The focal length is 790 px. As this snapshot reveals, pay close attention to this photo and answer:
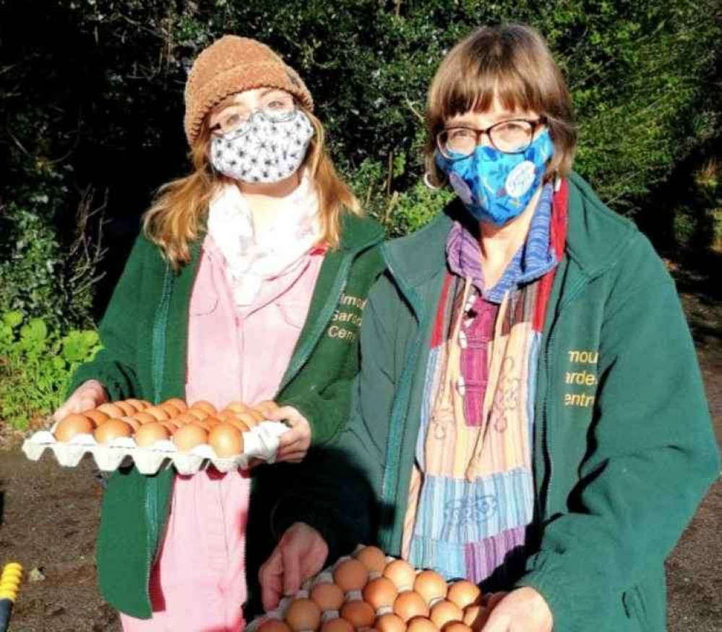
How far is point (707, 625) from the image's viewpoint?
4.39 metres

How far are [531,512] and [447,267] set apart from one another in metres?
0.66

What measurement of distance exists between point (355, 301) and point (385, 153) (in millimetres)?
6672

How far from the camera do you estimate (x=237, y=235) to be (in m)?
2.53

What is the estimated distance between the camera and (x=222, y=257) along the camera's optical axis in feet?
8.36

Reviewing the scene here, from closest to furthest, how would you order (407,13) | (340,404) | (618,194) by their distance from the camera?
(340,404) < (407,13) < (618,194)

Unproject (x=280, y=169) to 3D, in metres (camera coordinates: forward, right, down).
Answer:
(2.60, -0.26, -0.48)

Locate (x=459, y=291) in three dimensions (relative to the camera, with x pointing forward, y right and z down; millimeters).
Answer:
(2053, 254, -64)

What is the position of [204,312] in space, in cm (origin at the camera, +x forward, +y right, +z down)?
(247, -49, -1)

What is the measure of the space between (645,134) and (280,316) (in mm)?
9610

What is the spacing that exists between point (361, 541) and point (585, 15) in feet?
26.6

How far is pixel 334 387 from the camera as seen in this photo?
241cm

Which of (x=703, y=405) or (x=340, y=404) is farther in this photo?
(x=340, y=404)

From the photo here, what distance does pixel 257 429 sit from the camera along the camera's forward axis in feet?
6.92

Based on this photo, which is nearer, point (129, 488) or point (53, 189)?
point (129, 488)

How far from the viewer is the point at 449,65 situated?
6.61 ft

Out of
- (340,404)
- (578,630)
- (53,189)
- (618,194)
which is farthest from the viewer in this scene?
(618,194)

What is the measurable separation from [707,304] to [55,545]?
31.2 ft

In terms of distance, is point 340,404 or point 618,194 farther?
point 618,194

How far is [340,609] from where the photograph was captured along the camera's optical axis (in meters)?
1.78

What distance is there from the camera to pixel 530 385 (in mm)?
1836

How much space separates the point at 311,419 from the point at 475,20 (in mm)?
6697

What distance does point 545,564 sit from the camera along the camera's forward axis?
5.17ft
